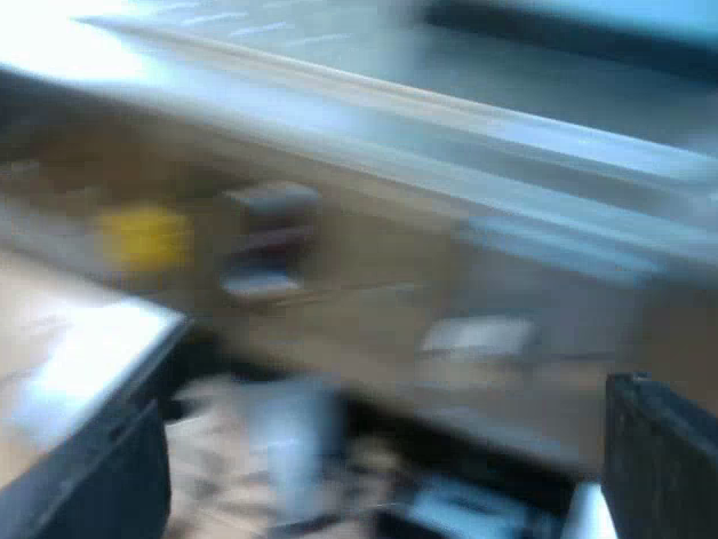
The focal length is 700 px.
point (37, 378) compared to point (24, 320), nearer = Point (37, 378)
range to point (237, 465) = 421 mm
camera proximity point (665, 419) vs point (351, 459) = Point (665, 419)
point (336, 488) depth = 410 mm
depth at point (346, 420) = 440 mm
